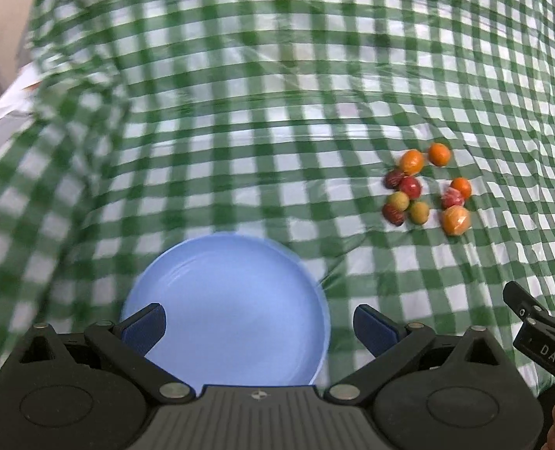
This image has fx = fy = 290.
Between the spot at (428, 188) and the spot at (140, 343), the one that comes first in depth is the spot at (140, 343).
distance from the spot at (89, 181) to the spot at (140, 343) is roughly three hundred twenty-five millimetres
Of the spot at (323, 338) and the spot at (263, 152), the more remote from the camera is the spot at (263, 152).
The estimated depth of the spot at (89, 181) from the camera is three hundred thirty-two millimetres.
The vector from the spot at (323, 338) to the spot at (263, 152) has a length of two hundred sixty-eight millimetres.
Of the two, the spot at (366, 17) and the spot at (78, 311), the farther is the spot at (366, 17).
